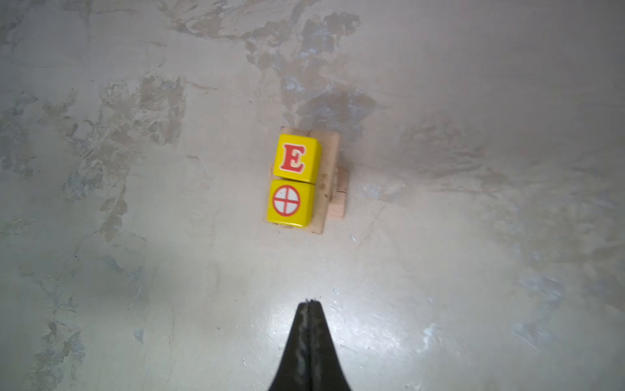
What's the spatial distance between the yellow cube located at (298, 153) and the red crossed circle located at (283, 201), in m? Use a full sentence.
The real-world distance between the yellow cube located at (298, 153) and the red crossed circle located at (283, 201) is approximately 0.033m.
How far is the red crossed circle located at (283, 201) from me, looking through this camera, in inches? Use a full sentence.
The red crossed circle located at (283, 201) lies at roughly 6.1in from the camera.
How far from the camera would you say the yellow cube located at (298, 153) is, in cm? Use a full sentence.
Measured from the camera, the yellow cube located at (298, 153) is 15.4cm away.
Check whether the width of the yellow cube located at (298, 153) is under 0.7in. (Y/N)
N.
